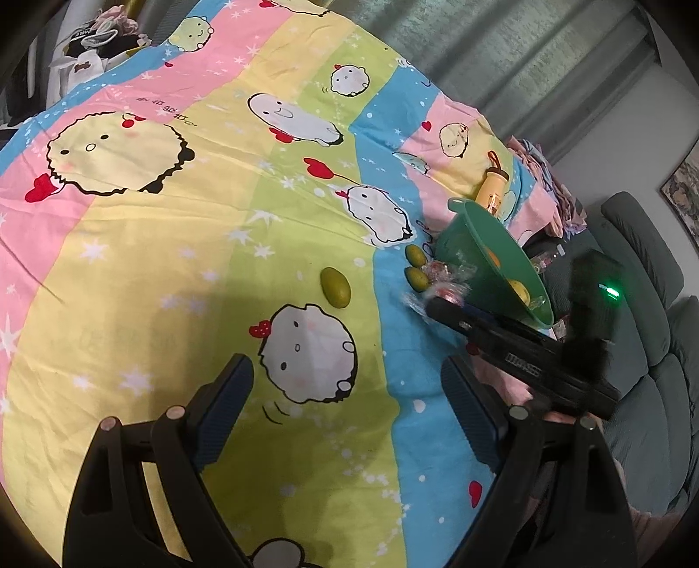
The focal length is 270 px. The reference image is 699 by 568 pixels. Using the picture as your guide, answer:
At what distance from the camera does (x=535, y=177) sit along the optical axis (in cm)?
68.7

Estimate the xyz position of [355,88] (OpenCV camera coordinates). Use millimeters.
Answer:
(10, -392, 427)

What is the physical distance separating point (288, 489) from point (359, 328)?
0.408ft

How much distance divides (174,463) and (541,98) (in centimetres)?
154.2

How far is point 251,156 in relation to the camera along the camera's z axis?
0.781 feet

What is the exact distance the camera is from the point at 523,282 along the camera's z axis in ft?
1.216

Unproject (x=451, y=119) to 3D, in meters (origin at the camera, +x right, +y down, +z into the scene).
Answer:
(0.233, -0.383, 0.503)

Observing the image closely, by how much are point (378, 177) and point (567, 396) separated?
1.206 ft

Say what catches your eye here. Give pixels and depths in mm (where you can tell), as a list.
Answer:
- lone green fruit (335,287): 193 mm
- striped cartoon bedspread (175,245): 146 mm
- grey sofa (655,350)

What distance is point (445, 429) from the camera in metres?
0.179

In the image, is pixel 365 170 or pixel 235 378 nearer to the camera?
pixel 235 378

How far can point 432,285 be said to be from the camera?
0.832 ft

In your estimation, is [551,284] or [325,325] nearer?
[325,325]

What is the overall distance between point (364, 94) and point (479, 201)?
14.75 inches

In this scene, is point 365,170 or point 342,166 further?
point 365,170

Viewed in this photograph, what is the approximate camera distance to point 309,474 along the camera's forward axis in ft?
0.376

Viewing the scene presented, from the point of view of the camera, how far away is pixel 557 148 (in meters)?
1.045

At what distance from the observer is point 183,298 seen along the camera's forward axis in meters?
0.134
